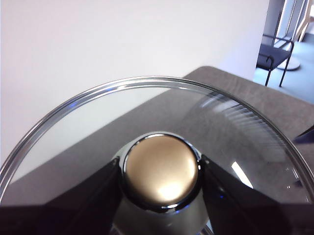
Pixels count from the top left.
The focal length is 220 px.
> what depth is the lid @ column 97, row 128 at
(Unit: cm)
68 centimetres
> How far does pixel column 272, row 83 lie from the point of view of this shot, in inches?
93 inches
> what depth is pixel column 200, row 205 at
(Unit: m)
0.12 metres
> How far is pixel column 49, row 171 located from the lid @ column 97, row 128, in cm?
19 centimetres
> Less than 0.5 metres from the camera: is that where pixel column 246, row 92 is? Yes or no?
No
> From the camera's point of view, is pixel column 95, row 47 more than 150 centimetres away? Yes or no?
No
